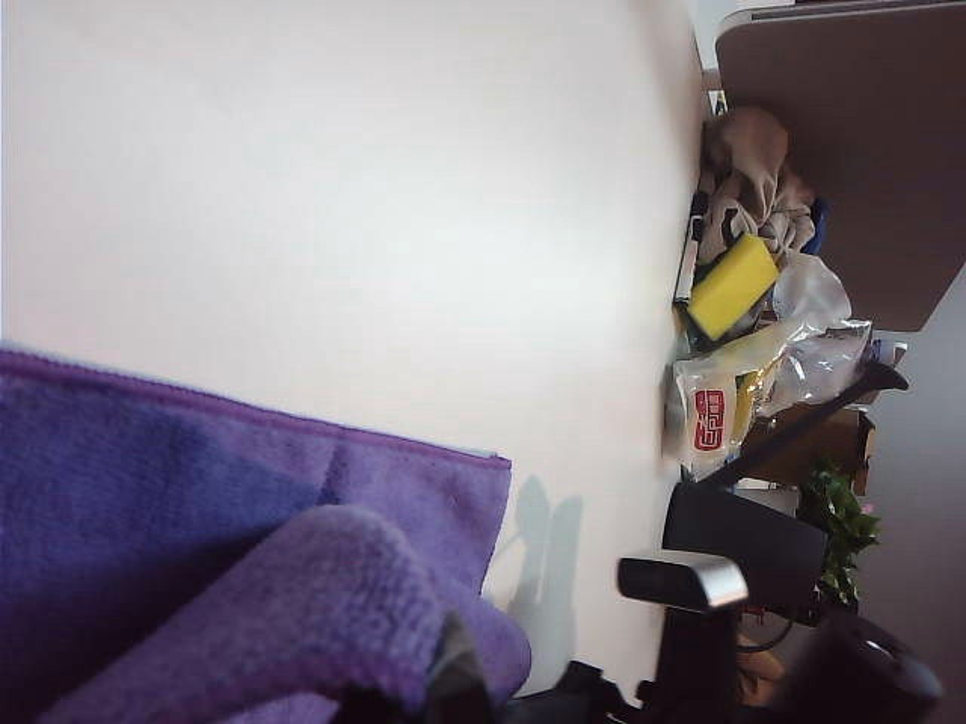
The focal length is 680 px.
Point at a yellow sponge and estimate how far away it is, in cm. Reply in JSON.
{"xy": [732, 282], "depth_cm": 74.1}
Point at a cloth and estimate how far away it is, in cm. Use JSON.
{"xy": [227, 513], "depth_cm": 19.2}
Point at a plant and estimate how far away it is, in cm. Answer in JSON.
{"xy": [838, 519], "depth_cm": 141.4}
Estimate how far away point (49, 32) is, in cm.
13.8
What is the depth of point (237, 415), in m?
0.191
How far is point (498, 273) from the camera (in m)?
0.336
